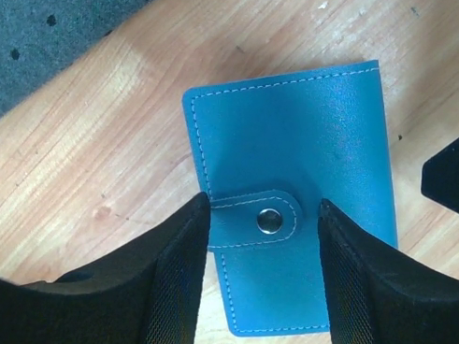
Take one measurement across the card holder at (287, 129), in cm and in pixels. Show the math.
Actual span ≈ 10.3 cm
Opposite edges: (279, 76), (318, 331)
Span in pixels = sqrt((318 - 279)^2 + (331 - 76)^2) = 258 px
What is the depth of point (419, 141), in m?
0.166
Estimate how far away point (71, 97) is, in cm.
17.3
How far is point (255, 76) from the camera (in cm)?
16.5
